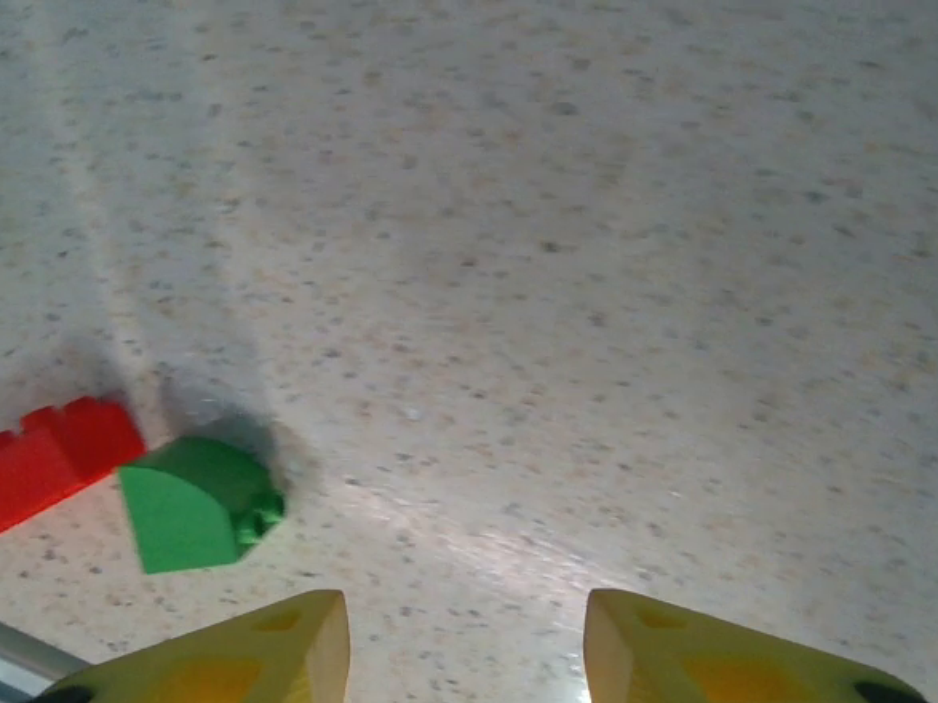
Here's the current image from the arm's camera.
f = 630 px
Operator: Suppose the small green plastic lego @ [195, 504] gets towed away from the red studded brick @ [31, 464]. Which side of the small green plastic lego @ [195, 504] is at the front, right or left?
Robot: Right.
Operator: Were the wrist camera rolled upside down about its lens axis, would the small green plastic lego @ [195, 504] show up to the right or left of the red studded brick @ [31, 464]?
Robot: Left.
